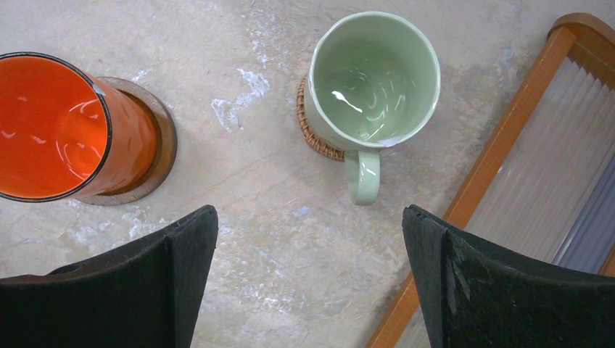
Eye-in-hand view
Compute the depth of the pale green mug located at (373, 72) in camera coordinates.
27.0 centimetres
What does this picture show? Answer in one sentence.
Seen from above between two black gripper fingers, a pale green mug and an orange cup with a black rim sit on coasters on a mottled grey surface, beside a wooden-framed rack or tray.
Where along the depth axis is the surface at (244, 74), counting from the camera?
28.7 centimetres
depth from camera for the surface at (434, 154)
30.6 centimetres
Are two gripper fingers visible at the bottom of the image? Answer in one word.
Yes
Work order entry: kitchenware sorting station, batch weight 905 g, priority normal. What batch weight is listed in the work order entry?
905 g
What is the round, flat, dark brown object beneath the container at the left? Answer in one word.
Coaster
